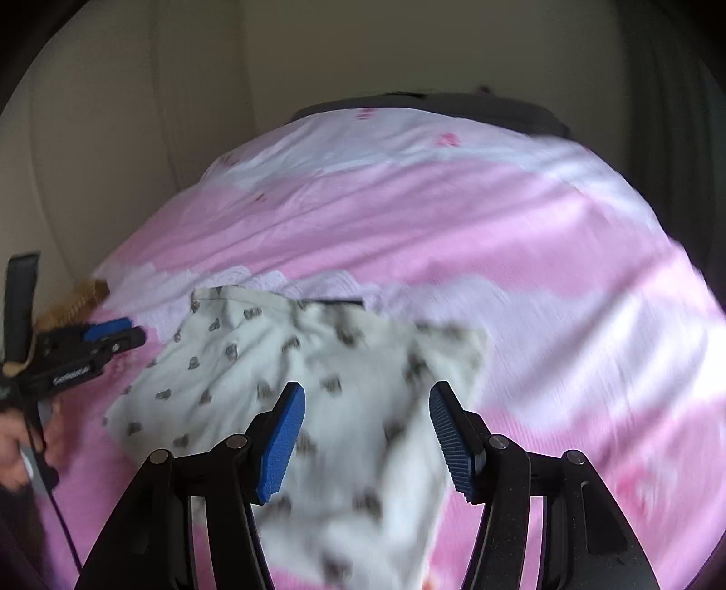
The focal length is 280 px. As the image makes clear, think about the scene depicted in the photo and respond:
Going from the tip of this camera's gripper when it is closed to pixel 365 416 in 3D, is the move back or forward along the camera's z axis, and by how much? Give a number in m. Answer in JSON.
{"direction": "forward", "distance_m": 0.073}

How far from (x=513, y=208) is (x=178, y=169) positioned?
6.160ft

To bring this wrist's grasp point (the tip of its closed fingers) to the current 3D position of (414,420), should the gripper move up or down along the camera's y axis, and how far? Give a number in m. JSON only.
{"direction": "down", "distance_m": 0.038}

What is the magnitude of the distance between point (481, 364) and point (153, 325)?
1.429 ft

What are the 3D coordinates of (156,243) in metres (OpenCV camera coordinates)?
(-0.491, -0.159, 0.500)

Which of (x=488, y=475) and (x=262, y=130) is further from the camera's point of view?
(x=262, y=130)

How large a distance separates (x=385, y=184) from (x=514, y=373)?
0.342 m

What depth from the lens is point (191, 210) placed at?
0.561 metres

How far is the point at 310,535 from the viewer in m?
0.147

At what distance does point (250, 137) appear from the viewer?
6.097 feet

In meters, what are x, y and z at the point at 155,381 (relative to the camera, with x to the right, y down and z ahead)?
(-0.253, 0.083, 0.255)

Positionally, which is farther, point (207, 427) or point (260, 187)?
point (260, 187)

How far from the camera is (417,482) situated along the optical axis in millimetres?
164

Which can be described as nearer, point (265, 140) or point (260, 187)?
point (260, 187)

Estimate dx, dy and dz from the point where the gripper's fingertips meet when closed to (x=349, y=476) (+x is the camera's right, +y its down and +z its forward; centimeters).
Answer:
(-1.4, 7.9, 4.2)

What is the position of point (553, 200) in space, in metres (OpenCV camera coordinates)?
(0.264, -0.158, 0.308)

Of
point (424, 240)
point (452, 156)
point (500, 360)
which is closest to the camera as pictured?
point (500, 360)

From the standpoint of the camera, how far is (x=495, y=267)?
270 mm

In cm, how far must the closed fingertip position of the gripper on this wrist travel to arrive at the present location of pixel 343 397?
9.6

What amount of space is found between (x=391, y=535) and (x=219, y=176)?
0.817 meters

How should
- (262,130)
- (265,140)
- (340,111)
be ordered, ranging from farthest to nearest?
(262,130) > (265,140) > (340,111)

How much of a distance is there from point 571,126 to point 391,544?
7.568ft

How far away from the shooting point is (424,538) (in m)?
0.134

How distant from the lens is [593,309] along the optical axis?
206 mm

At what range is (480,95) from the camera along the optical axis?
1.286m

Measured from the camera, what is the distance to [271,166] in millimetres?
593

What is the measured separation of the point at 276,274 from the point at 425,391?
0.225m
